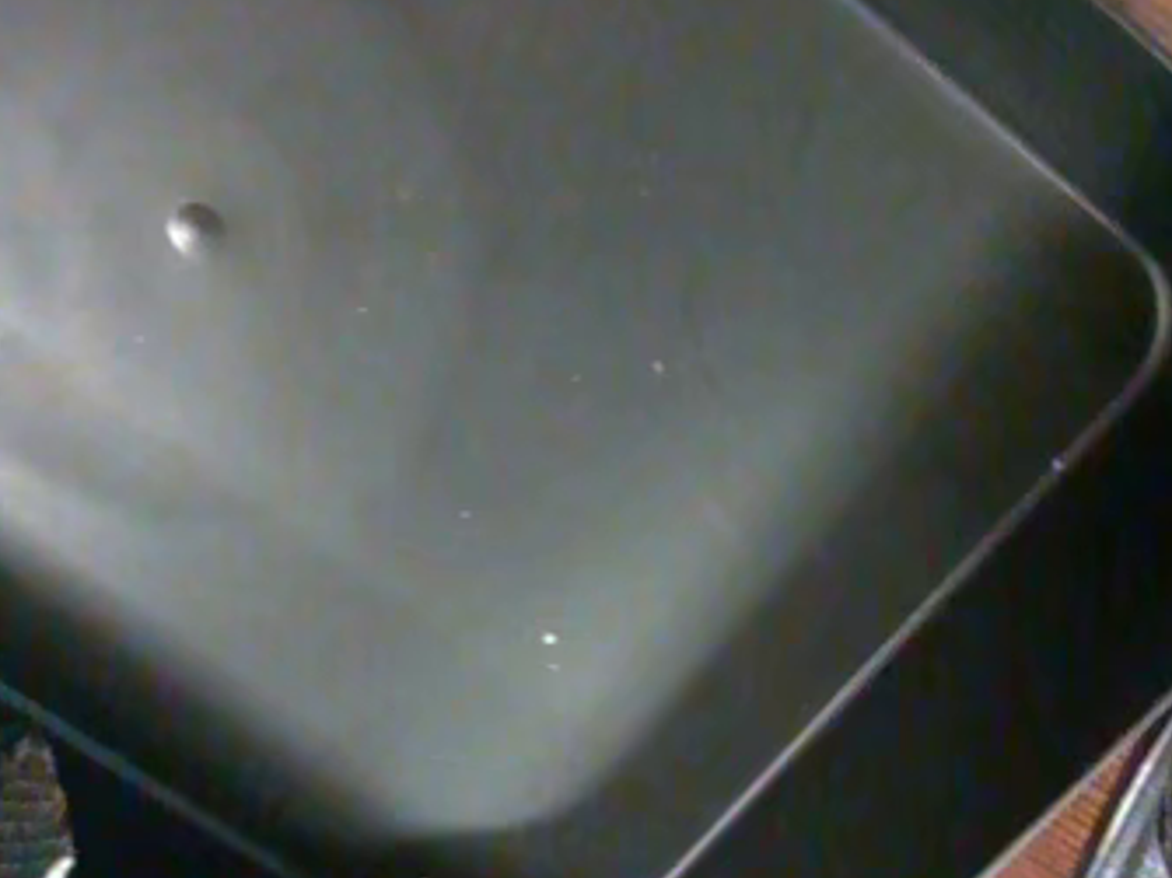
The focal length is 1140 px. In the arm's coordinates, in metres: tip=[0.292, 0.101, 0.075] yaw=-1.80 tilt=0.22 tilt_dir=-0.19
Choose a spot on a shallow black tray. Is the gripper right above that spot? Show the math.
Shallow black tray: pixel (568, 529)
Where the gripper would land: (620, 471)
Gap right in the image ≈ -0.008 m
Gap up in the image ≈ -0.009 m
Image right, in the arm's axes = (cos(yaw), sin(yaw)) = (cos(-1.80), sin(-1.80)) = (-0.227, -0.974)
Image up, in the arm's axes = (-sin(yaw), cos(yaw)) = (0.974, -0.227)
Move = gap right × image right + gap up × image up = -0.008 × (-0.227, -0.974) + (-0.009) × (0.974, -0.227) = (-0.007, 0.010) m
Target = tip + move = (0.292, 0.101) + (-0.007, 0.010) = (0.285, 0.111) m
Distance to move = √((-0.007)² + 0.010²) = 0.012 m
Lined up (within 0.02 m)? 0.012 < 0.02, so yes
